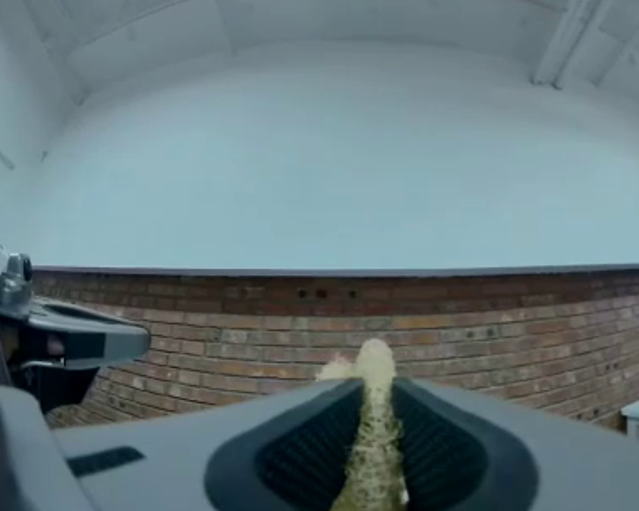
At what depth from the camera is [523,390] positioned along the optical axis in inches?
27.42

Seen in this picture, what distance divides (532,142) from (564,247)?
61.5 centimetres

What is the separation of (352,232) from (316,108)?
72.7 cm

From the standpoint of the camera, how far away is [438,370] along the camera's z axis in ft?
2.623

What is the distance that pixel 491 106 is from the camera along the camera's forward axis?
106.1 centimetres

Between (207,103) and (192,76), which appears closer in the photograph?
(207,103)

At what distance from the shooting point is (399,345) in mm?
860

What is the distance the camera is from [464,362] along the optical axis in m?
0.790

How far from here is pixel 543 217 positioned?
2.602 ft

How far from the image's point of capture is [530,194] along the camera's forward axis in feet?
2.762

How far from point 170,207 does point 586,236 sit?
1842 mm

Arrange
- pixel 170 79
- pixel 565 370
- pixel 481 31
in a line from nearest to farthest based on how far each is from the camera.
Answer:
pixel 565 370 < pixel 481 31 < pixel 170 79

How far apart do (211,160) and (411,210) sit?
0.930 m

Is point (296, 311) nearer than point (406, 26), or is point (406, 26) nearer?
point (296, 311)

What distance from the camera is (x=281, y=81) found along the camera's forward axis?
51.73 inches

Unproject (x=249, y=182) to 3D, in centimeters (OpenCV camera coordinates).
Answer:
(-29.8, -30.2, 105.9)

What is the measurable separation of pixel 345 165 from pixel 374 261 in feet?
1.440

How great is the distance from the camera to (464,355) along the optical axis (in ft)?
2.619

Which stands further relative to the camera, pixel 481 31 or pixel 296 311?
pixel 481 31

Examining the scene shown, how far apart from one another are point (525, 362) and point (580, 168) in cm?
105.8

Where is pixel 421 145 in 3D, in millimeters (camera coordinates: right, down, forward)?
(437, -498, 1011)

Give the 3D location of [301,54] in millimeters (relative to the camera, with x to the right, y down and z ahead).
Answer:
(-173, -1287, 1413)

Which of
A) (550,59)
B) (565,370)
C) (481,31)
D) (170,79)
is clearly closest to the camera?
(565,370)
